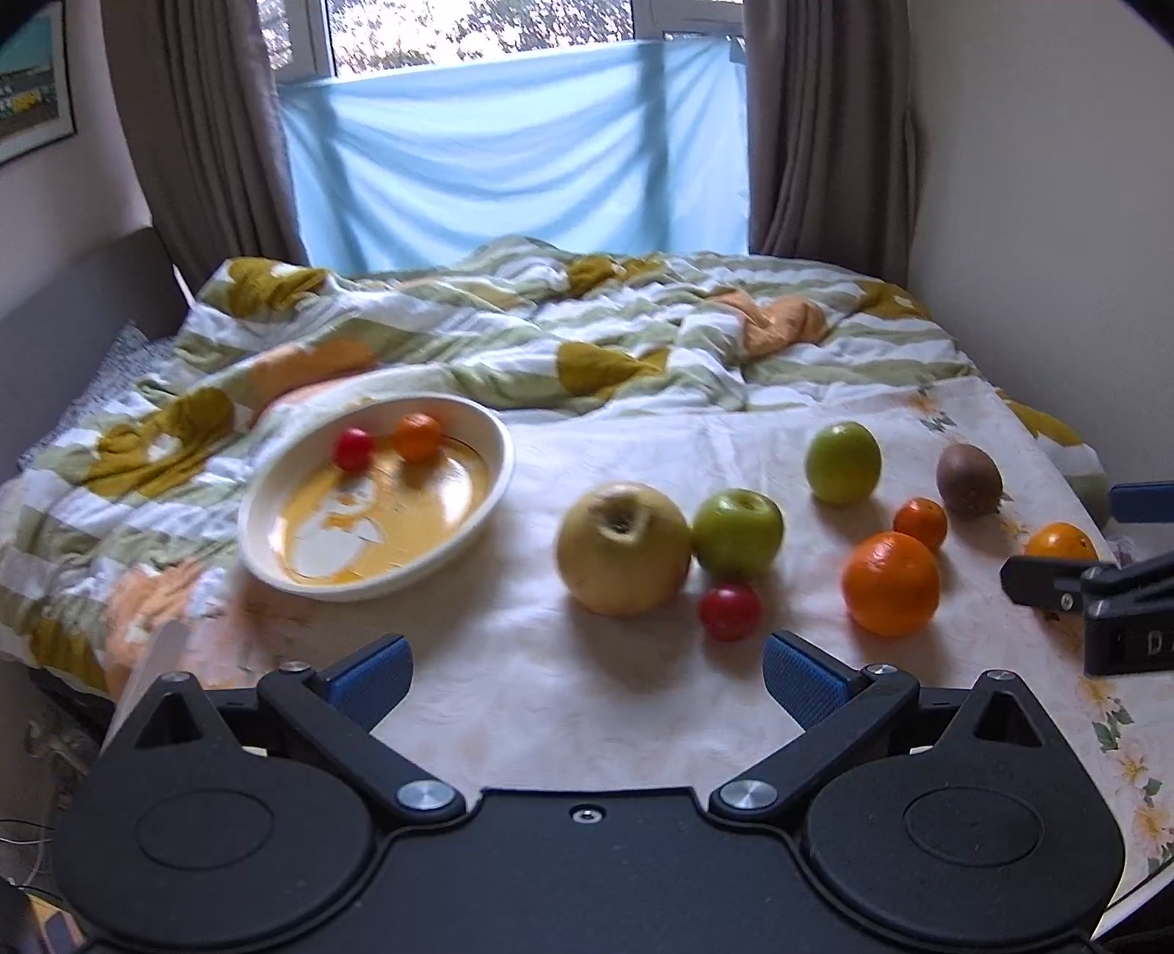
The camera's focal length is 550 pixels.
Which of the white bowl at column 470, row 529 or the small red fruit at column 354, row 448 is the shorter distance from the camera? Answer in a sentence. Of the small red fruit at column 354, row 448 and the white bowl at column 470, row 529, the one nearer the lens is the white bowl.
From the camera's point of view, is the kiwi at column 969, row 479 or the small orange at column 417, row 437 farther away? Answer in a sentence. Depth comparison of the small orange at column 417, row 437 and the kiwi at column 969, row 479: the farther is the small orange.
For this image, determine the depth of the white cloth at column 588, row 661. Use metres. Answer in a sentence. Measured from the camera, the white cloth at column 588, row 661 is 0.262 metres away.
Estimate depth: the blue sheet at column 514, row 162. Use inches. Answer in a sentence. The range from the camera to the blue sheet at column 514, row 162 is 48.7 inches.
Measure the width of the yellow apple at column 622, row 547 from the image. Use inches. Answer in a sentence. The yellow apple at column 622, row 547 is approximately 2.6 inches in width.
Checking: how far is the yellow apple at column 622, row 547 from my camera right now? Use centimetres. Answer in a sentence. Seen from the camera, the yellow apple at column 622, row 547 lies at a depth of 25.1 centimetres.
